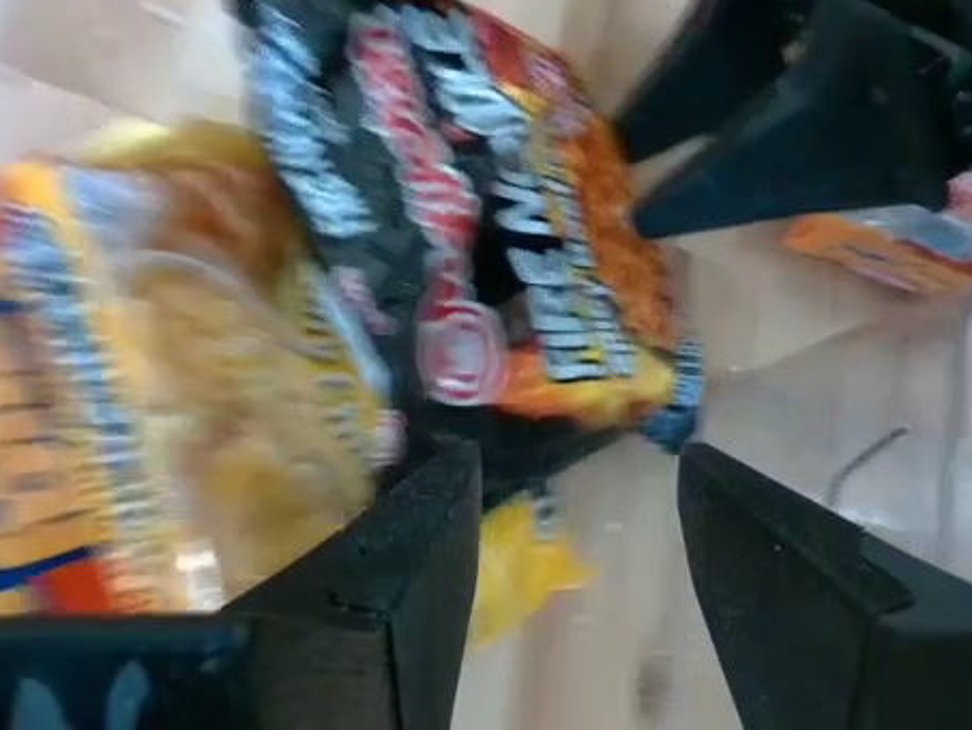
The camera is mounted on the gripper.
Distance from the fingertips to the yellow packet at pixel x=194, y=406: 0.076 meters.
